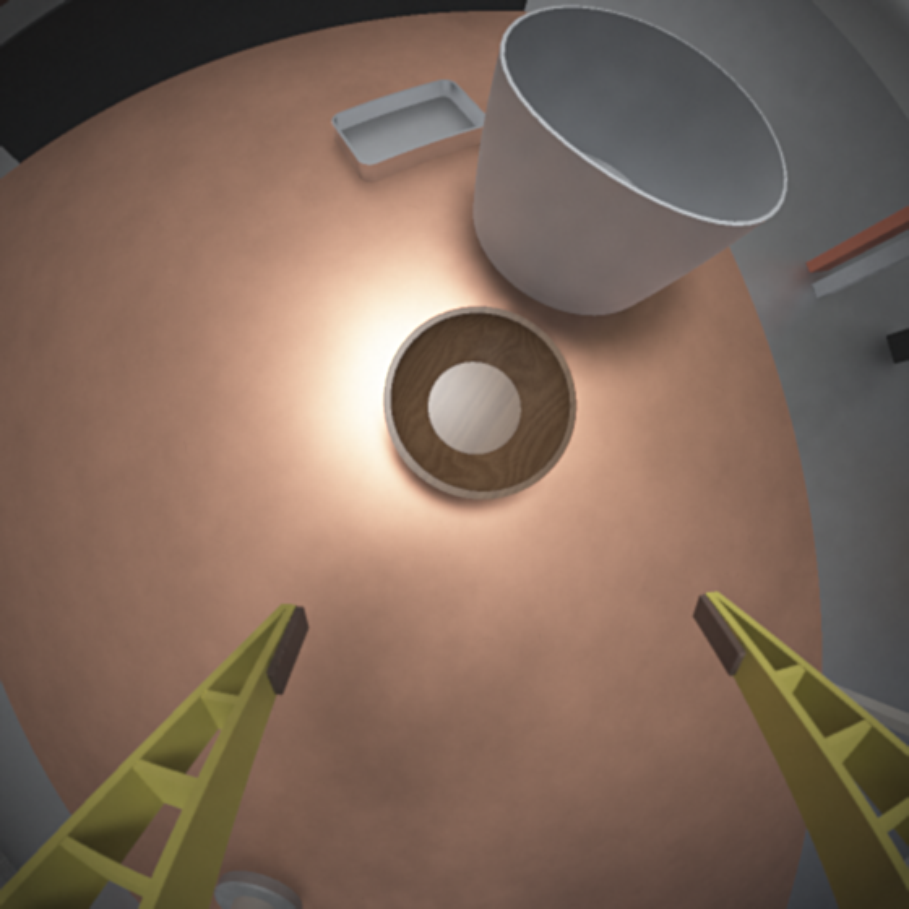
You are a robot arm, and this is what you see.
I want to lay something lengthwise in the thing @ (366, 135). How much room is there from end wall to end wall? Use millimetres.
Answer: 117
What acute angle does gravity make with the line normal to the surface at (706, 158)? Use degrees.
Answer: 88
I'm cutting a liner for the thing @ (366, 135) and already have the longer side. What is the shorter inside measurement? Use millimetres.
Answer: 70
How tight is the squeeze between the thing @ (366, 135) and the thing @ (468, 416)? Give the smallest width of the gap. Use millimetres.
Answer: 147
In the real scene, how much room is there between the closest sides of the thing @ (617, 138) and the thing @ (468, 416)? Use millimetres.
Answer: 33
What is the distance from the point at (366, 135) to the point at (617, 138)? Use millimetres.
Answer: 222
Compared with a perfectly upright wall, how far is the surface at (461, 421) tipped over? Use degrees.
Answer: 90
